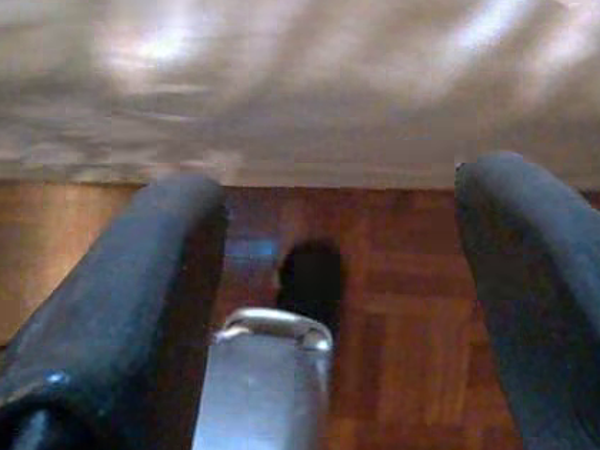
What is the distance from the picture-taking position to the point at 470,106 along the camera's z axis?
0.910ft

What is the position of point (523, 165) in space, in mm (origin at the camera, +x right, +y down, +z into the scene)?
(35, -9, 86)

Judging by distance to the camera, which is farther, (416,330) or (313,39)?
(416,330)

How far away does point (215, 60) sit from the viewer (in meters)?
0.260

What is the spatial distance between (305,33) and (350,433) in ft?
1.843

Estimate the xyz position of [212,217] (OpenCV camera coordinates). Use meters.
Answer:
(-0.013, -0.001, 0.087)

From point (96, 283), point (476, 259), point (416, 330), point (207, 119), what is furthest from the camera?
point (416, 330)

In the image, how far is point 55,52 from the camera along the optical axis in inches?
10.25

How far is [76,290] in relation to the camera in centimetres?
6.5

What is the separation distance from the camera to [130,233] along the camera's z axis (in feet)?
0.241

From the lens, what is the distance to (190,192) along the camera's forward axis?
8.5cm

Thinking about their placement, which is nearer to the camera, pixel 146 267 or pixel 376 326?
pixel 146 267

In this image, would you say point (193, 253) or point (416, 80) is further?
point (416, 80)

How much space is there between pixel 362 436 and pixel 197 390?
66.7 cm

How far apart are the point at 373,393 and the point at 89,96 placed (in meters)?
0.525

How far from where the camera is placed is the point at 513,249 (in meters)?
0.076

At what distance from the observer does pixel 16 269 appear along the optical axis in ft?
2.285

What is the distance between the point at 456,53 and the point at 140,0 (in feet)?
0.455

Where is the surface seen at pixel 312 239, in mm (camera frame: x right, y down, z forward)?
(15, 17, 687)

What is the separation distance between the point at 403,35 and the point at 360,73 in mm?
26

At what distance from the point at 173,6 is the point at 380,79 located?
0.096 metres

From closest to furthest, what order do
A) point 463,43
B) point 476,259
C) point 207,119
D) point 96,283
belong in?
point 96,283 → point 476,259 → point 463,43 → point 207,119

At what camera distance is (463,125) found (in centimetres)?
30.3
